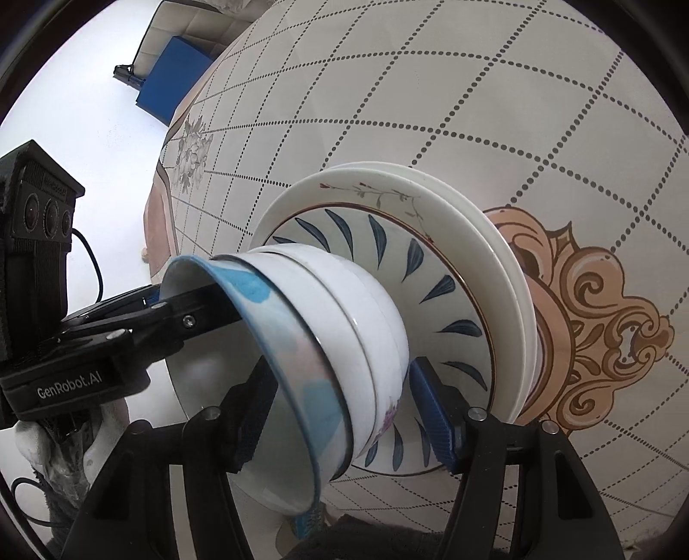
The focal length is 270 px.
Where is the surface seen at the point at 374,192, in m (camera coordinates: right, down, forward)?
(0.015, -0.046, 0.116)

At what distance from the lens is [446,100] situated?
115mm

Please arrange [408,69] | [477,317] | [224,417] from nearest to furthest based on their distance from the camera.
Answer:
[224,417] → [477,317] → [408,69]

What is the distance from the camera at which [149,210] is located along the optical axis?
0.554 meters

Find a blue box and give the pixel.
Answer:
(171,81)

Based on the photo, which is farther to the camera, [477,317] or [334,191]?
[334,191]

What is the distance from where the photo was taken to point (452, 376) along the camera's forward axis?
0.131 meters

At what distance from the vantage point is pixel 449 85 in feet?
0.363

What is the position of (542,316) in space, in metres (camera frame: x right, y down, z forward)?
(0.109, 0.013, 0.114)

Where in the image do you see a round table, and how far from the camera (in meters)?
(473, 87), 0.102 meters

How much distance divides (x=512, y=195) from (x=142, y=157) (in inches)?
40.36

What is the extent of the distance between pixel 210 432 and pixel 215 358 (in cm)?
8.2

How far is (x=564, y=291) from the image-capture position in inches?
4.09

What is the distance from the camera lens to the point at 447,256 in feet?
0.328

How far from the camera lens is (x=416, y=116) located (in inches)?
5.11

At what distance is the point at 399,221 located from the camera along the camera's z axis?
0.109m

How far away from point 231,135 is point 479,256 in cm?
29.4

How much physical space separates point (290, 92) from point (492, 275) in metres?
0.218
